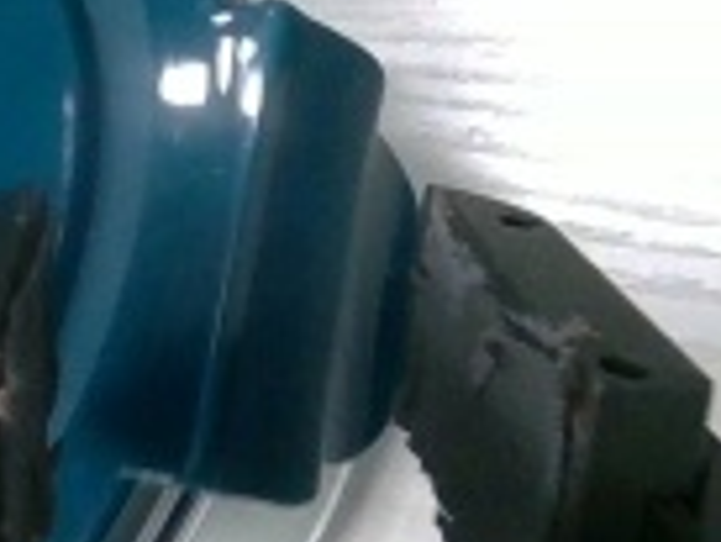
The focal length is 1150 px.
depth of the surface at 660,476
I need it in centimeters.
7.6 centimeters
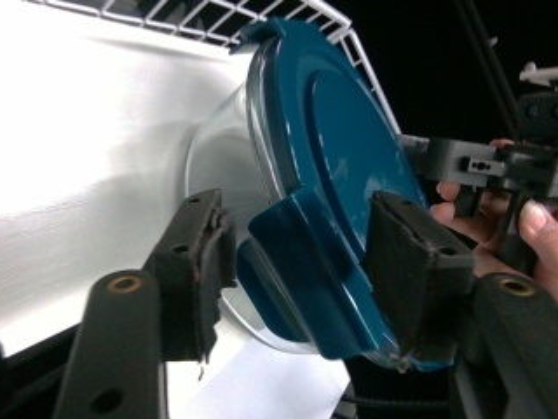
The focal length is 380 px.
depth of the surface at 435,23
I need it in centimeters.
102.2 centimeters
